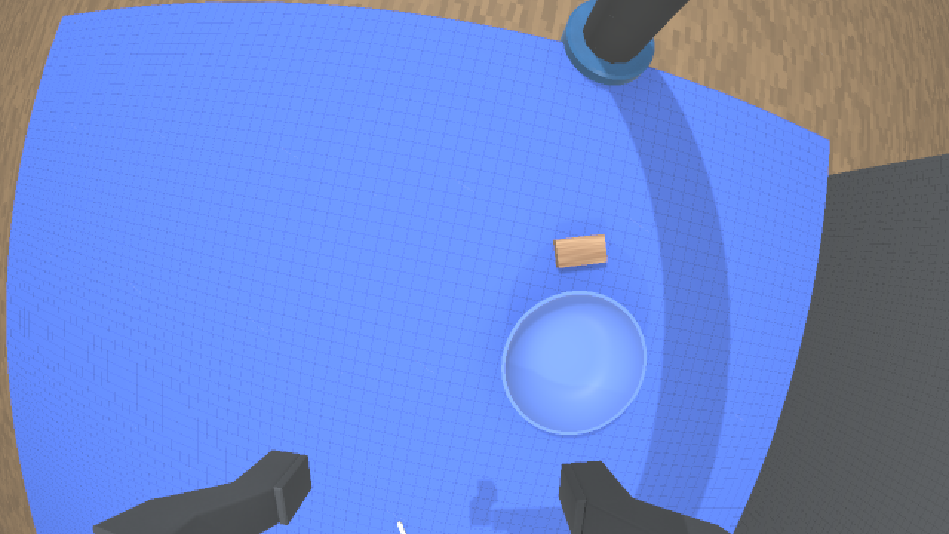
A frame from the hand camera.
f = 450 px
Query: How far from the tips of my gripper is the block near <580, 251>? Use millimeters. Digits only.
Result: 308
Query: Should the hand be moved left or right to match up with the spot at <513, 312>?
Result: right
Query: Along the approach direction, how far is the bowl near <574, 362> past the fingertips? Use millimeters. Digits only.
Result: 292
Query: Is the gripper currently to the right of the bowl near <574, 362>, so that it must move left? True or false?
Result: false
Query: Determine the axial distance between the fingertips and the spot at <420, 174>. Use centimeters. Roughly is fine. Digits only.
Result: 29
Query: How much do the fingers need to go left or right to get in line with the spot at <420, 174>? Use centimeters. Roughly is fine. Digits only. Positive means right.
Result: -4
